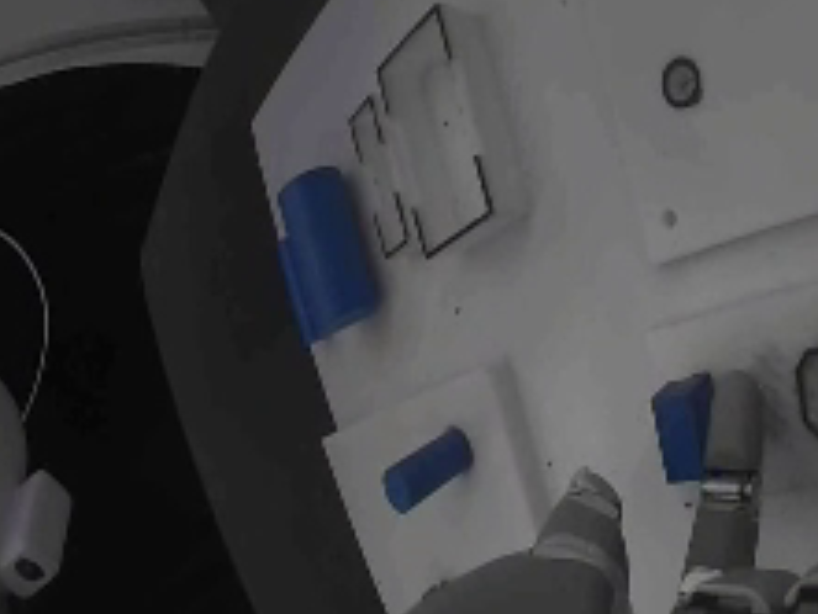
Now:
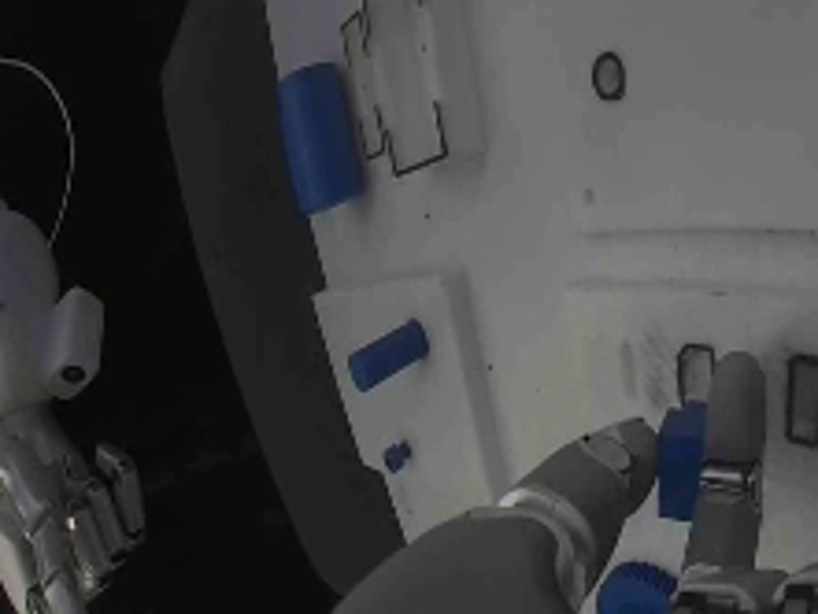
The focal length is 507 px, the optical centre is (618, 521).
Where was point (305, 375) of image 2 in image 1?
[316, 543]
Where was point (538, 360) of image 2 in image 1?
[610, 439]
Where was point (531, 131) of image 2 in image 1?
[584, 174]
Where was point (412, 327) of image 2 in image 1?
[451, 435]
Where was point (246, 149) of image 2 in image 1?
[237, 304]
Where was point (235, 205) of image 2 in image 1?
[227, 370]
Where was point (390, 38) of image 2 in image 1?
[410, 114]
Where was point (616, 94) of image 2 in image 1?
[691, 99]
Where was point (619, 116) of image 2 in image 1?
[697, 121]
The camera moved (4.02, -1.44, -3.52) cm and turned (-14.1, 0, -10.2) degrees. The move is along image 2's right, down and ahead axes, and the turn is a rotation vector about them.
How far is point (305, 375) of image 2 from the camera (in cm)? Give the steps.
Same point in image 1: (316, 543)
Lens distortion: too large to triangulate
Estimated depth ≈ 37.7 cm
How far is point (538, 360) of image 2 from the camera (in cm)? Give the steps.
Same point in image 1: (610, 439)
Lens distortion: too large to triangulate
Estimated depth ≈ 21.3 cm
